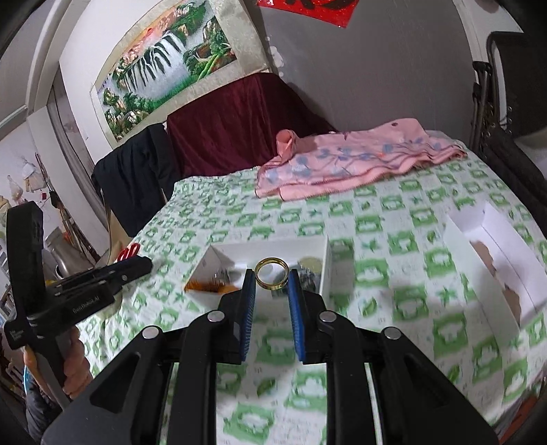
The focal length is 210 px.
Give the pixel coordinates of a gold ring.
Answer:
(262,281)

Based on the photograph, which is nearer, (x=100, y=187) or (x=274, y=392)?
(x=274, y=392)

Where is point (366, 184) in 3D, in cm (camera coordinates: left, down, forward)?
(-18.5, -7.5, 39.2)

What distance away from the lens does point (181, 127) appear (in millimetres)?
660

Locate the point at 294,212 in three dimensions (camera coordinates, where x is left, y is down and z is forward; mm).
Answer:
(-39, -18, 397)

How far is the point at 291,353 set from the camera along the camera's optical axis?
194 millimetres

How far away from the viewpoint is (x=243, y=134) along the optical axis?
1.996 feet

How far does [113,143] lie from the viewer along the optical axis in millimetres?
1056

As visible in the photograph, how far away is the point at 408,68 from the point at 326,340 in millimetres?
818

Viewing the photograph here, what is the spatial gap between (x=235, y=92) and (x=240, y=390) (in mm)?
670

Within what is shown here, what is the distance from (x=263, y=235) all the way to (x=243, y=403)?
272 millimetres

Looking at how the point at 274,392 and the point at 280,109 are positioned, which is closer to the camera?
the point at 274,392

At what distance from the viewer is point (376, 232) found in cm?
28.8

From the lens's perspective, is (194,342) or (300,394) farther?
(300,394)

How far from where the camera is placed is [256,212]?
0.444 m

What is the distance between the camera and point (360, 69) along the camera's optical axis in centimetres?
53.9

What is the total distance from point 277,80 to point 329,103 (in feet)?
0.677

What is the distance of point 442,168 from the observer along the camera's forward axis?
0.346 m
